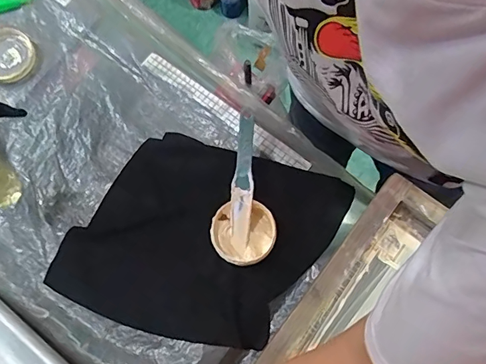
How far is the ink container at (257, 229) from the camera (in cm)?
61.6
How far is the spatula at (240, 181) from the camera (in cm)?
59.0
